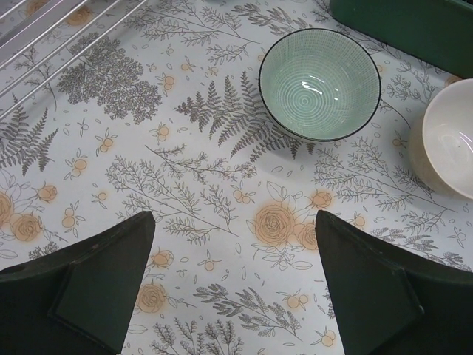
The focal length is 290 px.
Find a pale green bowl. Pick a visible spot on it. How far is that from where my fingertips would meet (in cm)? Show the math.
Where the fingertips would meet: at (234, 218), depth ≈ 14.9 cm
Pale green bowl: at (321, 81), depth ≈ 30.4 cm
Forward = object depth − fingertip depth = 30.4 − 14.9 = 15.5 cm
Right of the fingertips ≈ 9.0 cm
Down from the fingertips ≈ -12.3 cm
Total distance = √(forward² + right² + down²) = √(15.5² + 9.0² + (-12.3)²) = 21.7 cm
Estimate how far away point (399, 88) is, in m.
0.326
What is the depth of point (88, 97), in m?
0.320
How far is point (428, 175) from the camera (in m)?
0.261
